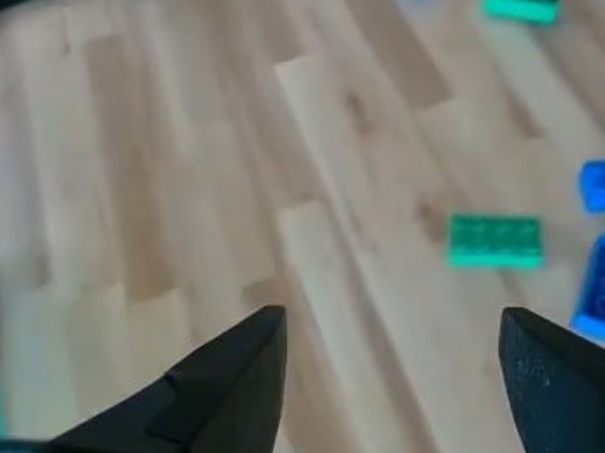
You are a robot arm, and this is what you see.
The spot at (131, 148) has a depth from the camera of 49.4 cm.
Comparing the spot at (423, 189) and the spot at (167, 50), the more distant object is the spot at (167, 50).
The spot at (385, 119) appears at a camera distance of 46.3 cm.
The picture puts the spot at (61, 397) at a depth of 40.3 cm.
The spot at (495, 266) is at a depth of 38.7 cm.
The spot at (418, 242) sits 40.8 cm from the camera.
